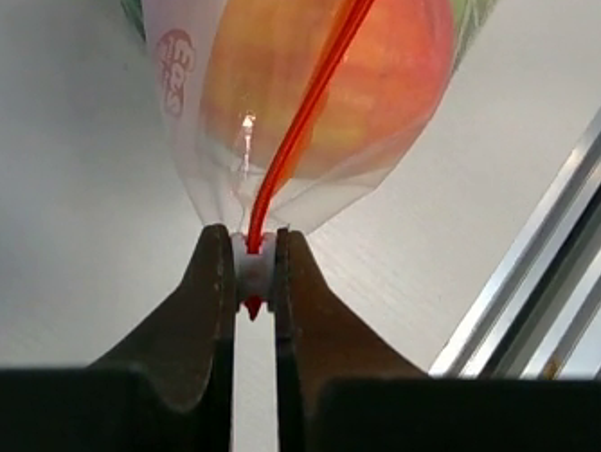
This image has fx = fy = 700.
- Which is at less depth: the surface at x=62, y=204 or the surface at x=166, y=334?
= surface at x=166, y=334
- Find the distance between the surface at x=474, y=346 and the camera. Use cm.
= 38.0
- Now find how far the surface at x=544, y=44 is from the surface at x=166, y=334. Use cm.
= 35.6
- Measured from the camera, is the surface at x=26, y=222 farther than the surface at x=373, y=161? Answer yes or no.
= yes
